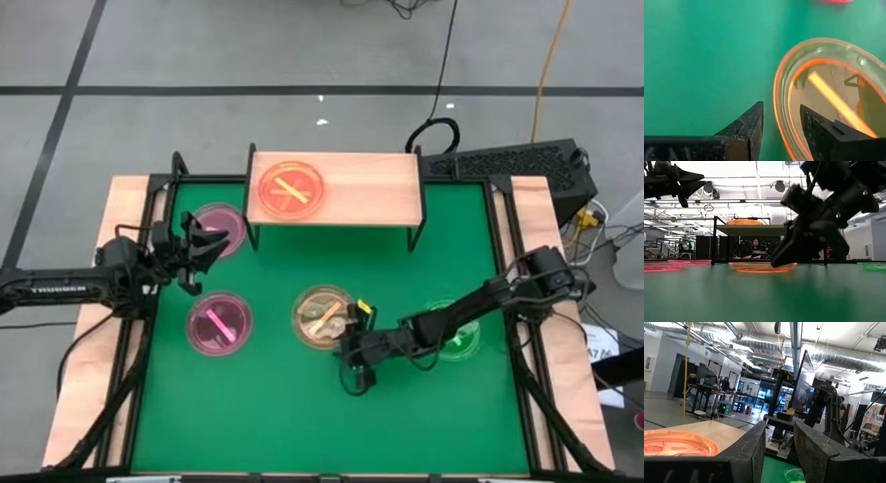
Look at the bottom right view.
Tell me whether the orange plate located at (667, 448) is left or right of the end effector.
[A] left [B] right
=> A
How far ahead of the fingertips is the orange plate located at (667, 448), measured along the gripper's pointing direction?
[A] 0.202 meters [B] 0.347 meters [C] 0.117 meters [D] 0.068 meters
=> C
